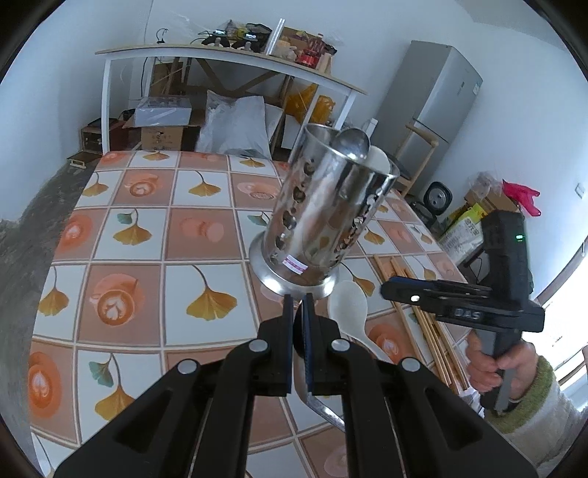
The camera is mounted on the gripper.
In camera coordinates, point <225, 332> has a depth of 0.20 m.
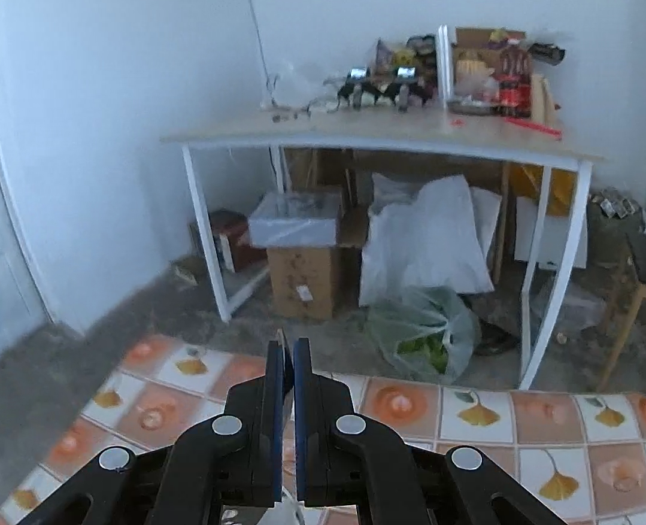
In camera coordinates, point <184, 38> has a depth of 1.58 m.
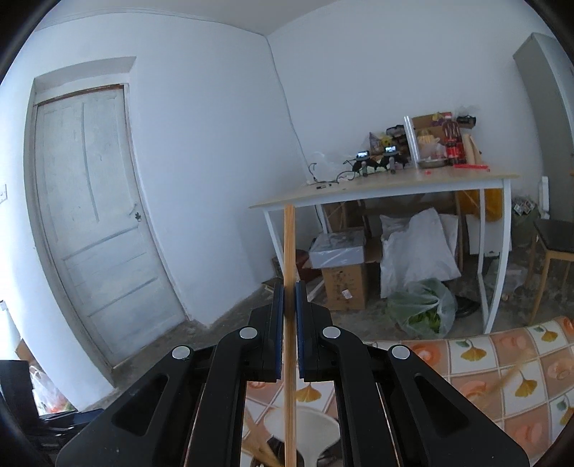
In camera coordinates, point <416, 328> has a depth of 0.79 m.
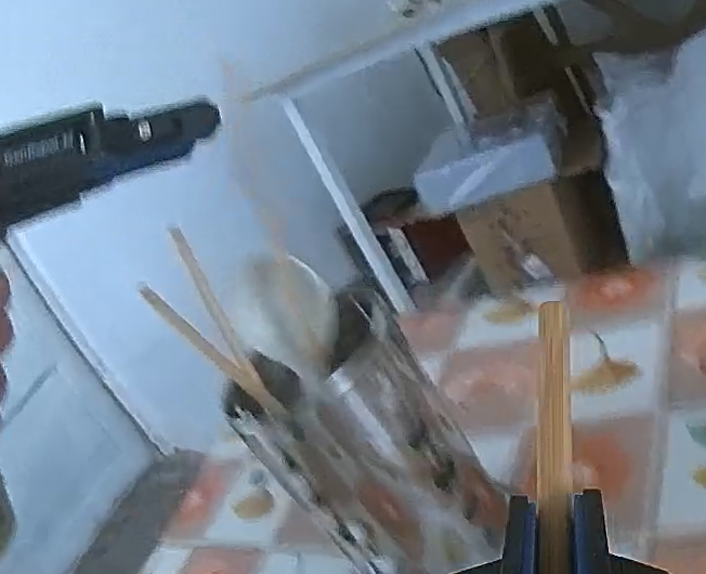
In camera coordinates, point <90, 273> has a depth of 1.64 m.
